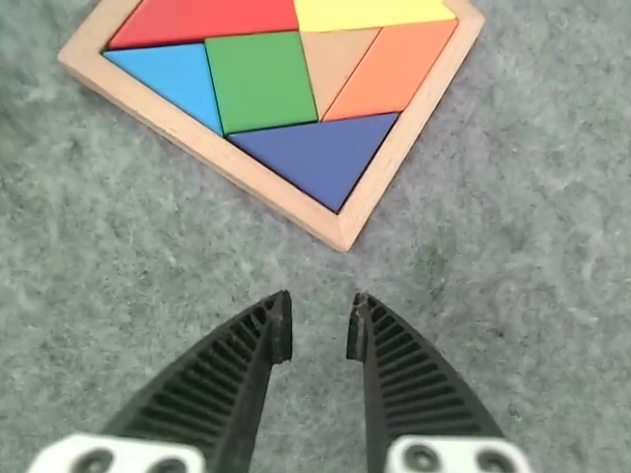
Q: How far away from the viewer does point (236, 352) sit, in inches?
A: 4.1 inches
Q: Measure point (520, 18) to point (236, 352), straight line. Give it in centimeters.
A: 20.5 centimeters
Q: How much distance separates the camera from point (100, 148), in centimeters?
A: 16.4 centimeters
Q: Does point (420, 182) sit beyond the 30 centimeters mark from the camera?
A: no
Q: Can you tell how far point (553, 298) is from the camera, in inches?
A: 8.0 inches
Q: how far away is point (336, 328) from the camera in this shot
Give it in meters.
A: 0.178 meters
